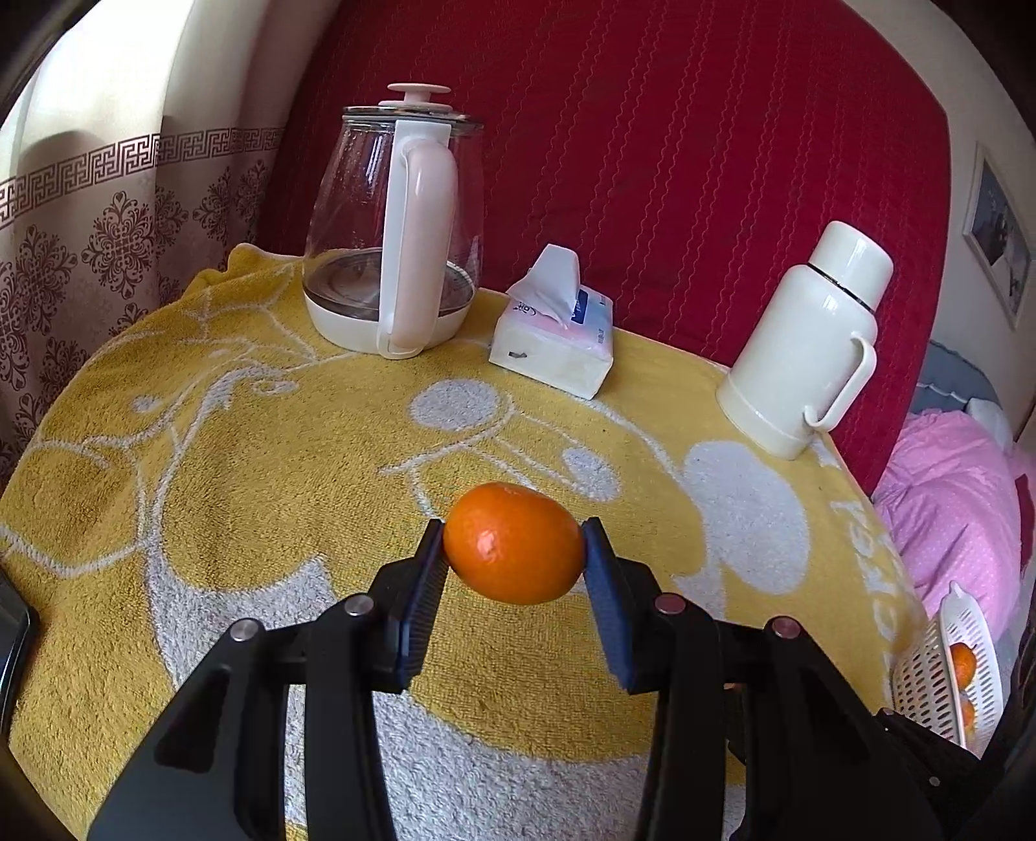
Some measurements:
the orange located at [512, 544] width, estimated: 40 mm
Euclidean the yellow cloth located at [228, 465]–the red quilted cover located at [688, 144]: 846 mm
the red quilted cover range from camera: 570 mm
